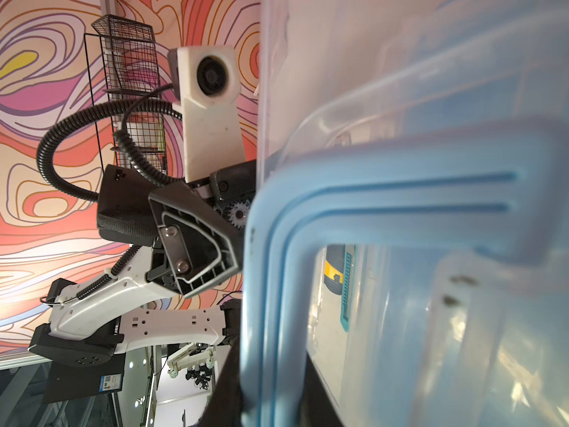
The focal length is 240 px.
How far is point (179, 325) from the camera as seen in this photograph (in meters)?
0.435

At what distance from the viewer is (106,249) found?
25.92 inches

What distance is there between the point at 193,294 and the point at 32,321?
876 mm

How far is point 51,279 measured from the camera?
2.051 ft

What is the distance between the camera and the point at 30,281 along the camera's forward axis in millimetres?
607

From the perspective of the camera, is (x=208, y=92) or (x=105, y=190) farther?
(x=105, y=190)

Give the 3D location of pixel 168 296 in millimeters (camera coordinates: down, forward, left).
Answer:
(95, 279, 141)

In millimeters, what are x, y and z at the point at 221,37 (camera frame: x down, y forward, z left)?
(-457, 648, 178)

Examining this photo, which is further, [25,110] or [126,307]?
[25,110]

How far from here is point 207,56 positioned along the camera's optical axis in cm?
13.9

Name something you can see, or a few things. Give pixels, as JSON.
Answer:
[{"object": "blue handle", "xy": [379, 192]}]

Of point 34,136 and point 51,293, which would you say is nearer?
point 51,293

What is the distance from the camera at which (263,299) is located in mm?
62

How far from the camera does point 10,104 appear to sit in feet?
1.675

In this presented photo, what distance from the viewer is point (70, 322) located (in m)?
0.298

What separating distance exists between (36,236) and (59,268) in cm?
10.1

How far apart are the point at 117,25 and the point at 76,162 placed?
1.095 ft

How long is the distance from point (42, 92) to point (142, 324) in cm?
58.1
